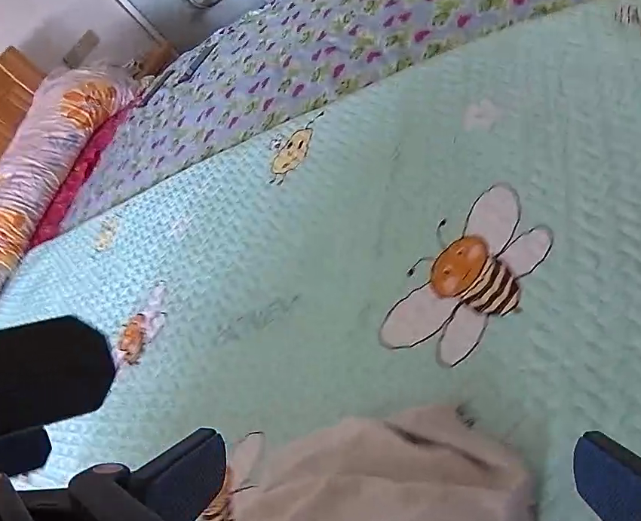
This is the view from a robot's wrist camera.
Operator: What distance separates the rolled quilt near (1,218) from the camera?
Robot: ~1.499 m
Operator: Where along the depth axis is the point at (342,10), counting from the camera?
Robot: ~1.139 m
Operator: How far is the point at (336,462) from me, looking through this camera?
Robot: ~0.425 m
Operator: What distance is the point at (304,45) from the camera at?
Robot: ~1.150 m
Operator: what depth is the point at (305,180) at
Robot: ~0.799 m
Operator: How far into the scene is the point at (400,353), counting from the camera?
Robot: ~0.507 m
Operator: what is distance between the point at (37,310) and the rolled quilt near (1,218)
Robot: ~0.408 m
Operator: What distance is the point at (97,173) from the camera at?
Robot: ~1.644 m
